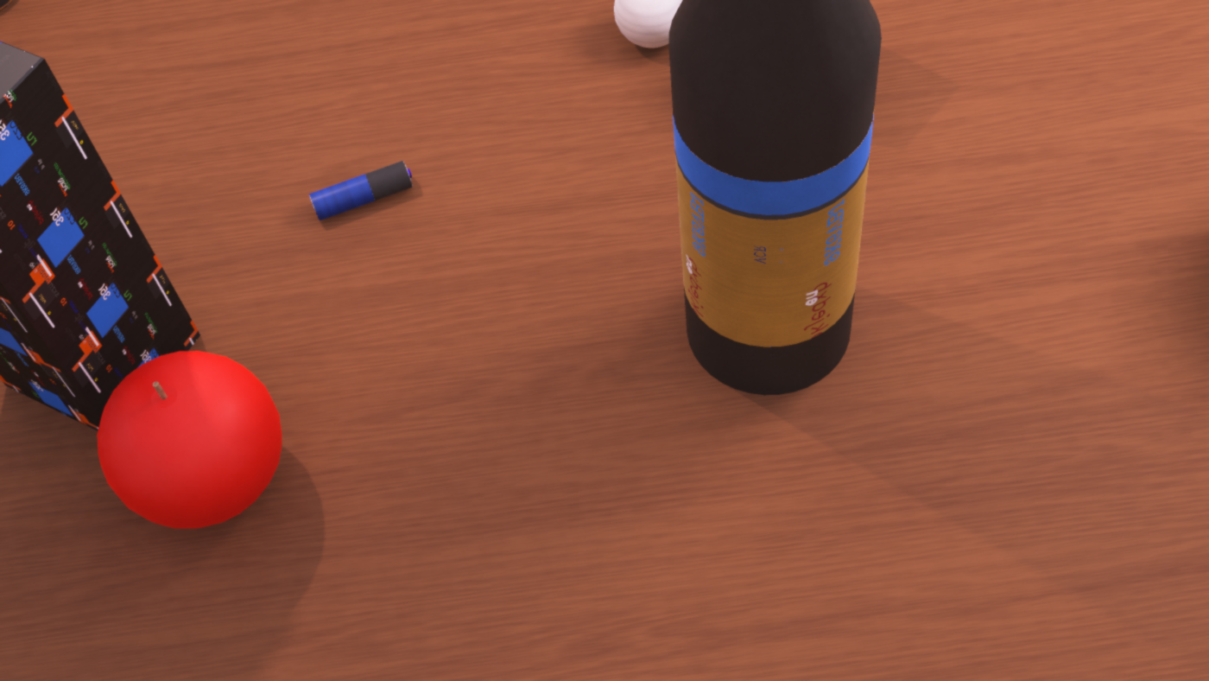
The estimated depth of pixel column 598, row 216 from the camera is 72.3 cm.
The camera is separated from the battery near column 361, row 190 by 72.8 cm.
Comparing pixel column 22, row 90 with pixel column 210, row 236, the object at greater depth is pixel column 210, row 236.
The camera is separated from pixel column 395, row 169 by 73.1 cm.
The distance between the lens and pixel column 680, row 302 is 69.0 cm.
